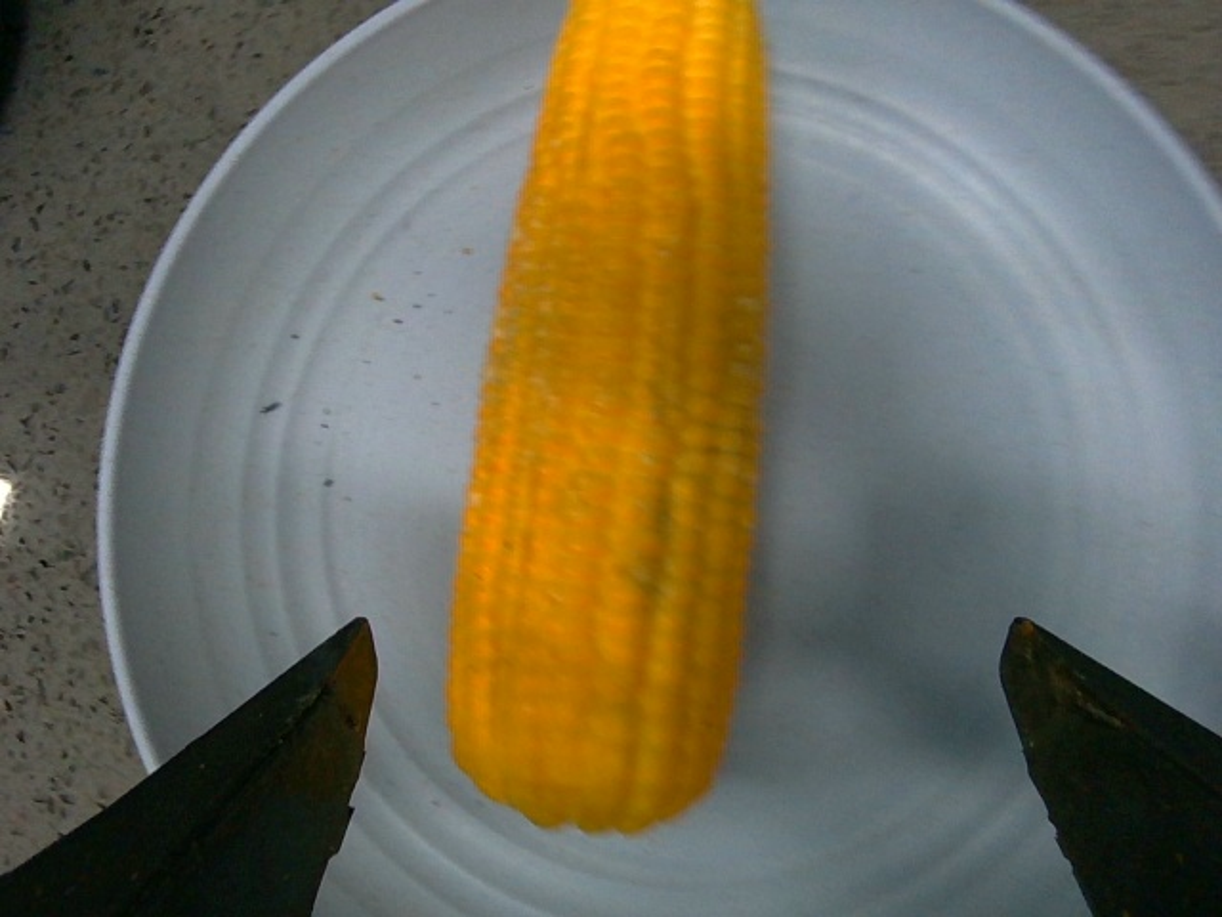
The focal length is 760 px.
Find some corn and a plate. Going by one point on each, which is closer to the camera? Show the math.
Corn: at (604, 553), depth ≈ 11.6 cm
Plate: at (995, 444), depth ≈ 15.9 cm
Comparison: 11.6 < 15.9
Closer: corn
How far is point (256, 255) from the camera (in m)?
0.151
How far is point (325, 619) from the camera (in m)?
0.158
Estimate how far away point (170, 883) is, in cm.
6.1
